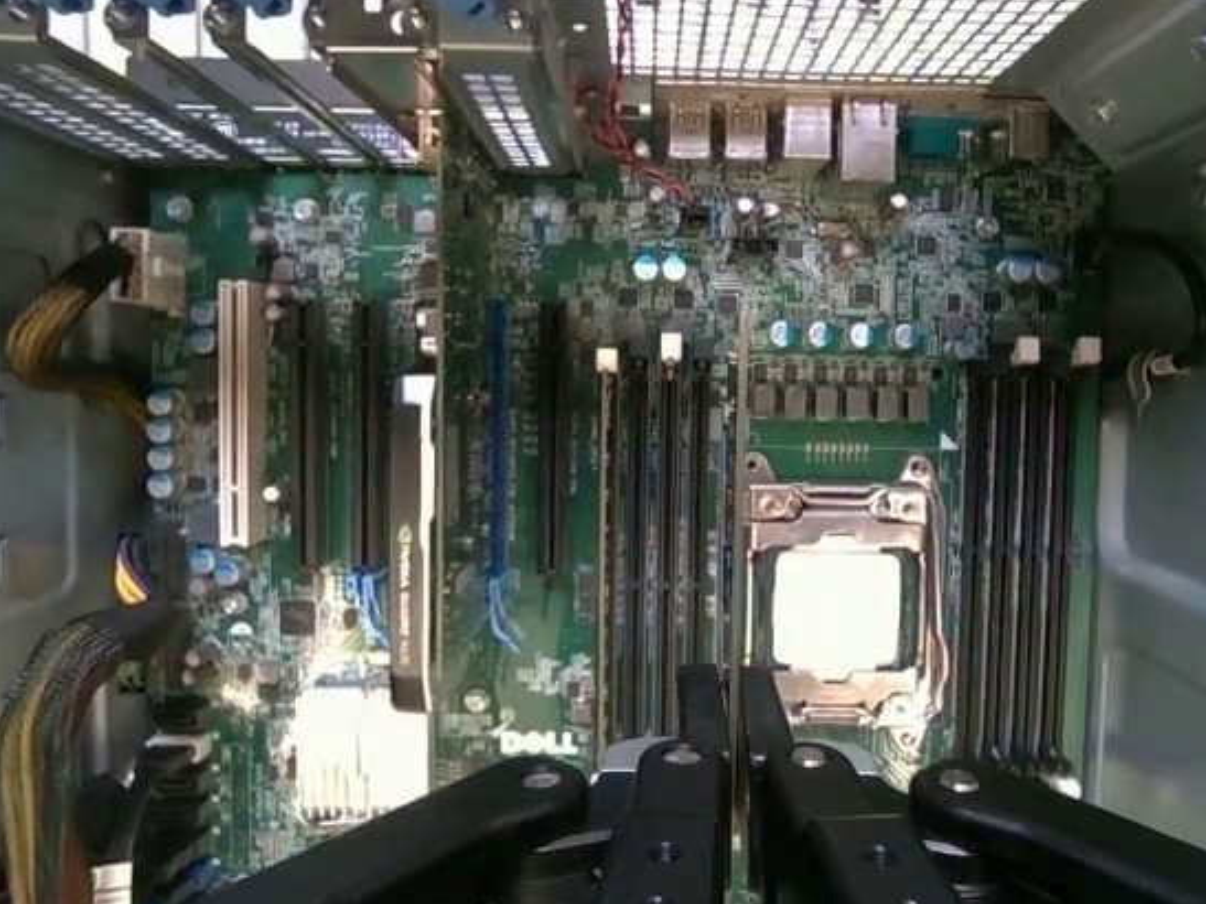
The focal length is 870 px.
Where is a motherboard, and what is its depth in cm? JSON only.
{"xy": [508, 448], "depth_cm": 29.3}
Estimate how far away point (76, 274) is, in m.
0.23
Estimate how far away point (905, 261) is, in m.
0.29
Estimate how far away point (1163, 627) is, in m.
0.26
